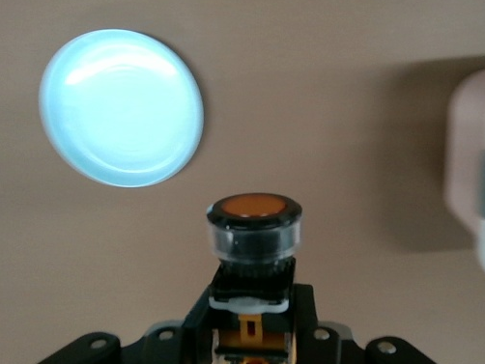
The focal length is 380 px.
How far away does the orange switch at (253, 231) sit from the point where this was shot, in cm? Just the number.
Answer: 12.3
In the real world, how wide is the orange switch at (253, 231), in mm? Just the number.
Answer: 30
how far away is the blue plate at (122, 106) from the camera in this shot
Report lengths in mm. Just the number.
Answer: 449
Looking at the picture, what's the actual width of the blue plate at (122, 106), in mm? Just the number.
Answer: 190
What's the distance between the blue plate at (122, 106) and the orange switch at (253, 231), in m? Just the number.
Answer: 0.387
